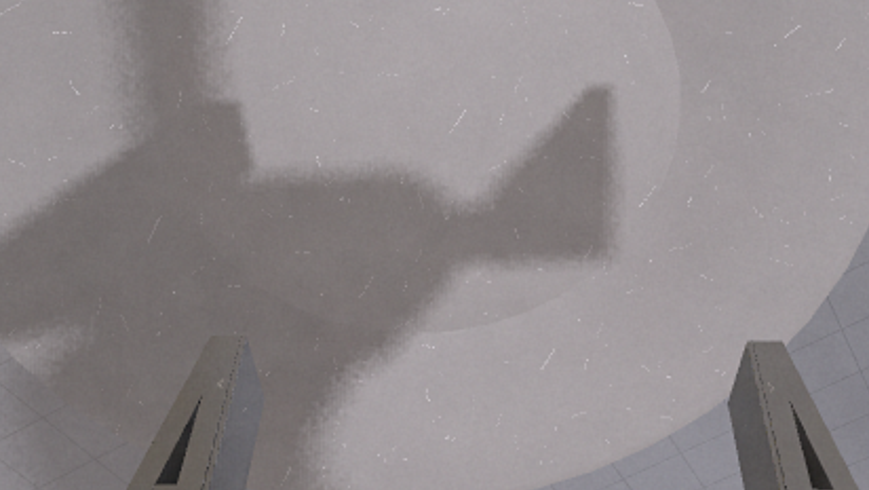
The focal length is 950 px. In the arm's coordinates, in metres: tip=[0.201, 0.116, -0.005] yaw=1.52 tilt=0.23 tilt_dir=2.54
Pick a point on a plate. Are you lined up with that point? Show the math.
Plate: pixel (401, 70)
Going straight down, the gripper lands at: (455, 111)
Offset right in the image: about -0.011 m
Offset up in the image: about 0.010 m
Image right, in the arm's axes = (cos(yaw), sin(yaw)) = (cos(1.52), sin(1.52)) = (0.051, 0.999)
Image up, in the arm's axes = (-sin(yaw), cos(yaw)) = (-0.999, 0.051)
Move = offset right * image right + offset up * image up = -0.011 * (0.051, 0.999) + 0.010 * (-0.999, 0.051) = (-0.011, -0.010) m
Target = tip + move = (0.201, 0.116) + (-0.011, -0.010) = (0.190, 0.106) m
Length of the move = sqrt((-0.011)^2 + (-0.010)^2) = 0.015 m
Lined up (within 0.02 m)? 0.015 < 0.02, so yes
